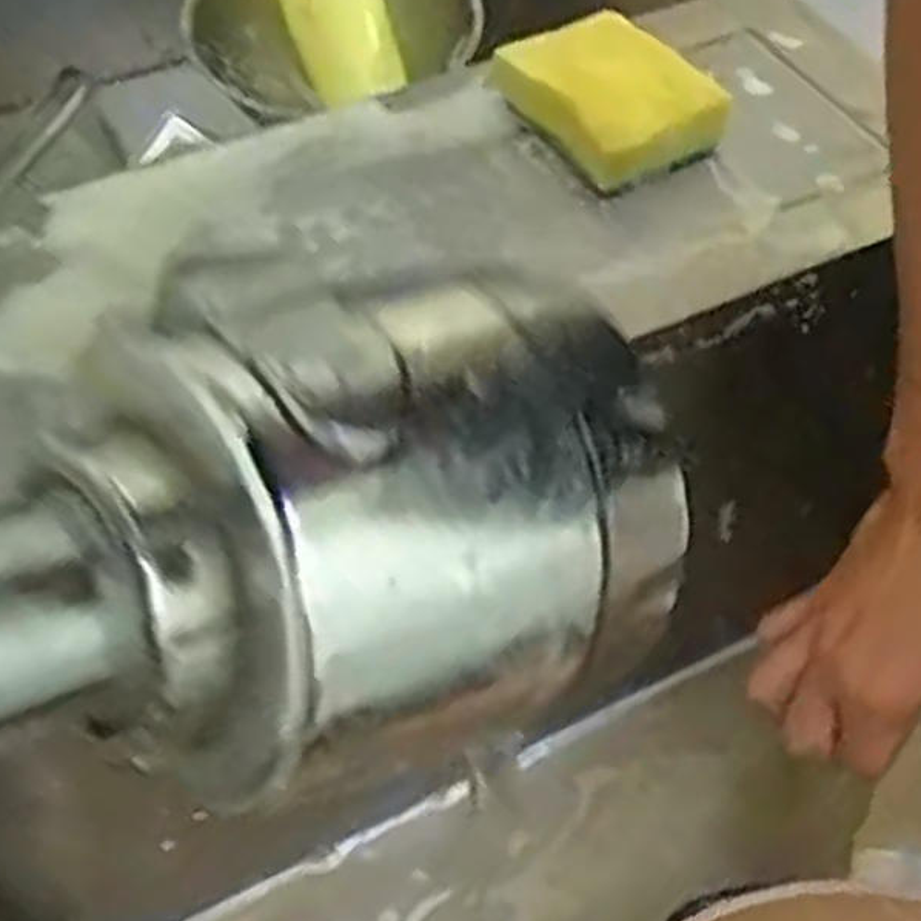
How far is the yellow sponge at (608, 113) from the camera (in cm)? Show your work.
Opposite edges: (488, 71), (729, 113)
Real size ~ 12.0 cm
Size in the image = sqrt((729 - 488)**2 + (113 - 71)**2) = 245 px
Focal length ~ 1210 px
Depth = focal length * real size / size in the image = 1210 * 12.0 / 245 = 59.3 cm
